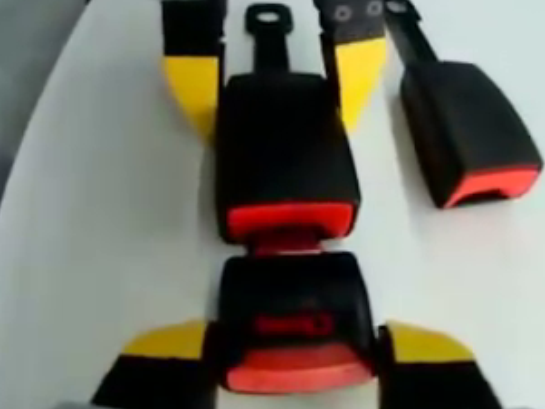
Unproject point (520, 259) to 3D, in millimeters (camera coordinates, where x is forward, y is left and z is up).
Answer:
(145, -110, -28)

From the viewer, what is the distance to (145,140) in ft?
0.56

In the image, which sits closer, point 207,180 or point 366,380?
point 366,380

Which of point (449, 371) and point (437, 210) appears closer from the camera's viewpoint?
point (449, 371)

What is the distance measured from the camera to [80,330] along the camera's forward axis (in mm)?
131

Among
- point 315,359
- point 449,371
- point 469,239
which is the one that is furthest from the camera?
point 469,239

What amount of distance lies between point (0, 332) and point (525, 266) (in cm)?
22.9

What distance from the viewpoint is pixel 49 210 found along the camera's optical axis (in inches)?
5.98

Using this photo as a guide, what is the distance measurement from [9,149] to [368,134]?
193 mm

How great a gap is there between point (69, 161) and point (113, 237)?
48 millimetres

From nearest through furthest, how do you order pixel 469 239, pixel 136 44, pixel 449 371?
1. pixel 449 371
2. pixel 469 239
3. pixel 136 44

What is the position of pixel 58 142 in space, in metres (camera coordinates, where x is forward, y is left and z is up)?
(0.168, 0.106, 0.028)

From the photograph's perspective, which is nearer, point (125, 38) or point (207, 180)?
point (207, 180)

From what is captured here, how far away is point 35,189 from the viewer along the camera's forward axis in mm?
156

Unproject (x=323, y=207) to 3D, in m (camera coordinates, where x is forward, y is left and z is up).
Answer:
(0.125, -0.017, -0.001)

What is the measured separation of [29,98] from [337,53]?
185mm

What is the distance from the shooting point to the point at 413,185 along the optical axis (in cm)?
16.2

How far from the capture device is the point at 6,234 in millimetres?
145

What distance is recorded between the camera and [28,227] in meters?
0.15

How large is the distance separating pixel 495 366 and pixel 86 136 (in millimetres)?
209

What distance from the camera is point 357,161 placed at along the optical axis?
0.546 feet

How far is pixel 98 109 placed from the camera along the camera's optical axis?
0.18 meters
